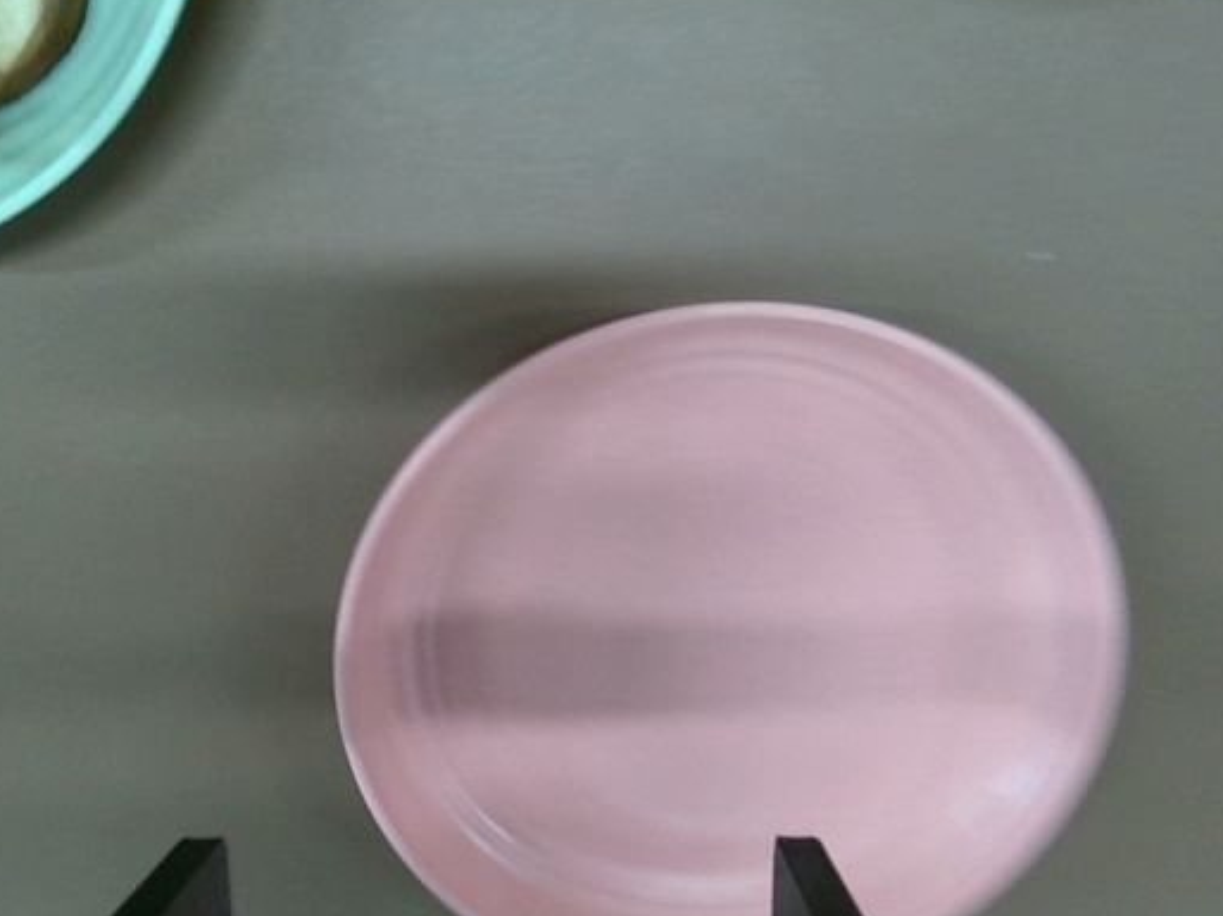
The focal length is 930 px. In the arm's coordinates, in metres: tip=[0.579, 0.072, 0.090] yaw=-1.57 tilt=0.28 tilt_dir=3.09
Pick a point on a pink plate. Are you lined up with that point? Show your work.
Pink plate: at (734, 645)
Going straight down, the gripper lands at: (526, 621)
Offset right in the picture ~ 0.056 m
Offset up in the picture ~ -0.009 m
Picture right, in the arm's axes = (cos(yaw), sin(yaw)) = (cos(-1.57), sin(-1.57)) = (0.001, -1.000)
Picture up, in the arm's axes = (-sin(yaw), cos(yaw)) = (1.000, 0.001)
Move = offset right * picture right + offset up * picture up = 0.056 * (0.001, -1.000) + (-0.009) * (1.000, 0.001) = (-0.009, -0.056) m
Goal = tip + move = (0.579, 0.072) + (-0.009, -0.056) = (0.570, 0.016) m
Distance to move = sqrt((-0.009)**2 + (-0.056)**2) = 0.057 m
Lined up (within 0.02 m)? 0.057 >= 0.02, so no
